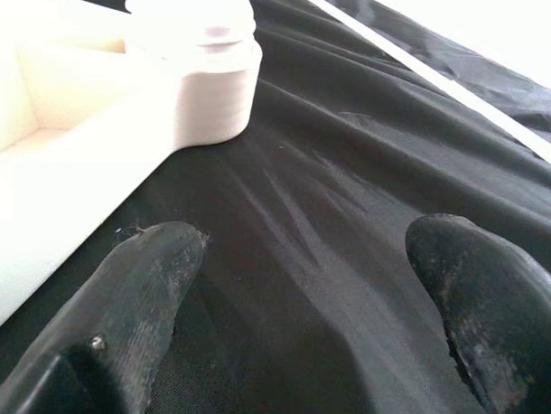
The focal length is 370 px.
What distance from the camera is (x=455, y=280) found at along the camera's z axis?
77 mm

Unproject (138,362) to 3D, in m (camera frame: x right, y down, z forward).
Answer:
(-0.024, 0.027, 0.064)

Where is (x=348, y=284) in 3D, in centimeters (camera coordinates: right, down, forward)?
(2.8, 3.0, 14.1)

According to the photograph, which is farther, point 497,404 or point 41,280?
point 41,280

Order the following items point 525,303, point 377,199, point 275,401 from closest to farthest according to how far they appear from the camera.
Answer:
point 525,303 < point 275,401 < point 377,199

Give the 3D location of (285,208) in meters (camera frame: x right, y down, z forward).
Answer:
(0.005, 0.001, 0.171)

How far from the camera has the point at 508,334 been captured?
0.063m

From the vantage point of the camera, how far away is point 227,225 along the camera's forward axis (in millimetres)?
157

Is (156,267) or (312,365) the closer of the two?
(156,267)

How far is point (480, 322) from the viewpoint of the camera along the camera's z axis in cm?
6.9

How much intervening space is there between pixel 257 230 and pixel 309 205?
0.103ft

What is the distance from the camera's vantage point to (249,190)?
179mm

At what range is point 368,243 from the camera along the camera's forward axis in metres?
0.160

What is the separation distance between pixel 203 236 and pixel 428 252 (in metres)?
0.091

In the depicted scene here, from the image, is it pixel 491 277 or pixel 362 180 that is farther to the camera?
pixel 362 180

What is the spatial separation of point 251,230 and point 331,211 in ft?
0.136

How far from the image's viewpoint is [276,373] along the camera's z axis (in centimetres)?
11.2

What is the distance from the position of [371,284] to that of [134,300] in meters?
0.102

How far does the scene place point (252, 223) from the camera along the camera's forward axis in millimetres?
160

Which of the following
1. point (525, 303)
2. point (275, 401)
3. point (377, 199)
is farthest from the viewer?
point (377, 199)

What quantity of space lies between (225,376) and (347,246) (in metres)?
0.075

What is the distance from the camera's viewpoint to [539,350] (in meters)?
0.058
